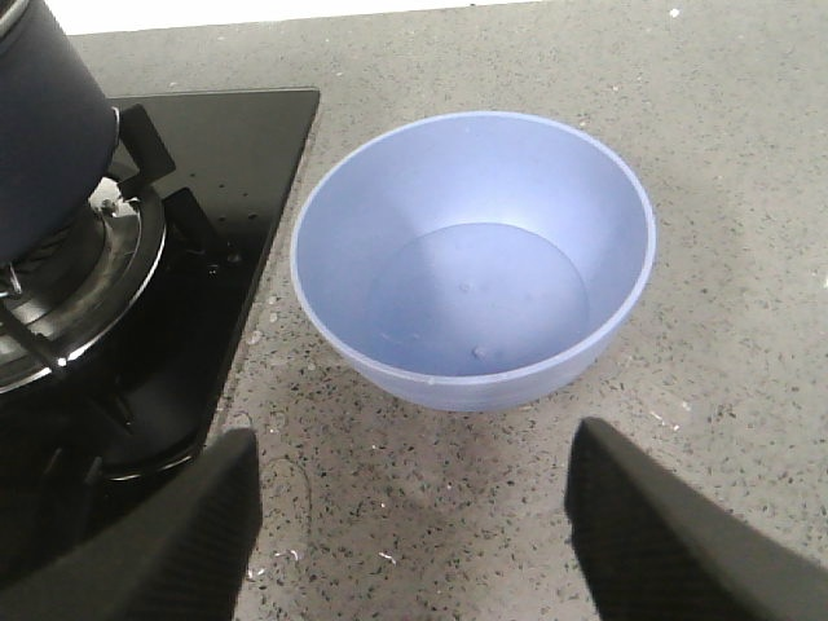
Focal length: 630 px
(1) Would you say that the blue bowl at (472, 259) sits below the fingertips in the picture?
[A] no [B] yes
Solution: [A]
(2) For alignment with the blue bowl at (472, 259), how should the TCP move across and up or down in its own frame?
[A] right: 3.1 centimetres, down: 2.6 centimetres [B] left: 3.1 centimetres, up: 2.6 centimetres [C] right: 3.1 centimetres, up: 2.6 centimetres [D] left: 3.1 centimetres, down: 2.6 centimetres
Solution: [A]
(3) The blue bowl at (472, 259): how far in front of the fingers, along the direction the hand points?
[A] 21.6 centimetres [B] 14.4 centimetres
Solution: [A]
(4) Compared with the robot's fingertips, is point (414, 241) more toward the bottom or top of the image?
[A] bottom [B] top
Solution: [B]
